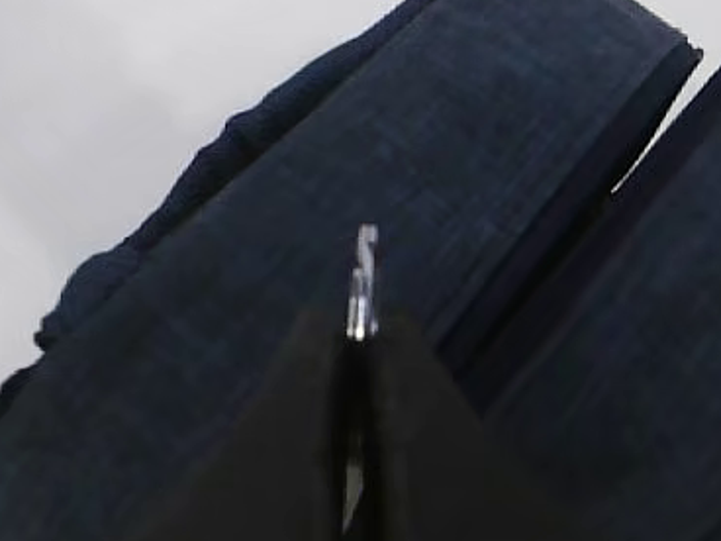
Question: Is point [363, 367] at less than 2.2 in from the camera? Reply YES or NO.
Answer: NO.

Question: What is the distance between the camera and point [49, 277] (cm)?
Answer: ~42.1 cm.

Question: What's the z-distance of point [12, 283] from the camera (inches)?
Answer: ~16.6 in.

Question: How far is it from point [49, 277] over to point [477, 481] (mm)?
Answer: ~369 mm.

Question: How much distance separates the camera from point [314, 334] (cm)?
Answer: ~10.7 cm.

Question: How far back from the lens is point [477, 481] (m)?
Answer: ~0.081 m.

